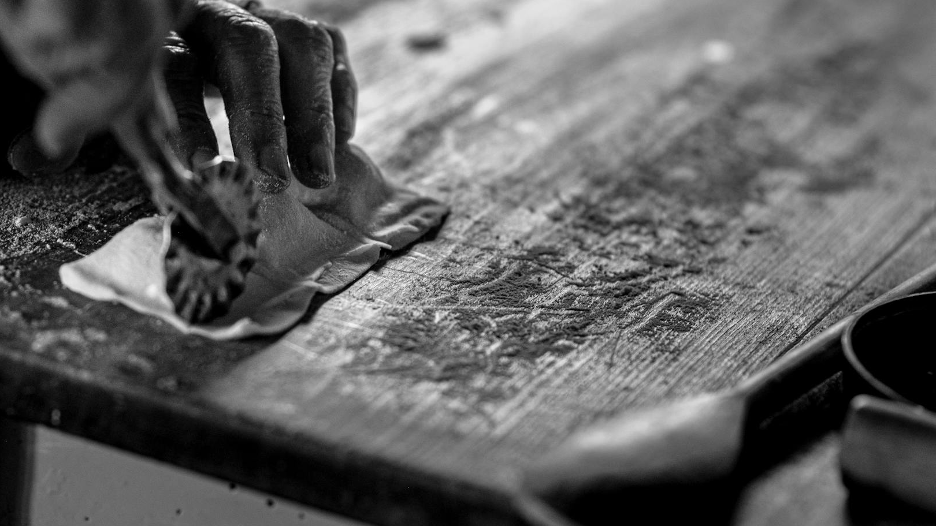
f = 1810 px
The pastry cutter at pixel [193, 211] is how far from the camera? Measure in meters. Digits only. 0.490
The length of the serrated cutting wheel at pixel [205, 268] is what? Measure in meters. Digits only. 0.046
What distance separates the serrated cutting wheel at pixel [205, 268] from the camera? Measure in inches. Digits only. 19.7
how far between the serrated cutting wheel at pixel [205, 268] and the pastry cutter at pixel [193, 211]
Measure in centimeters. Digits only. 1.9
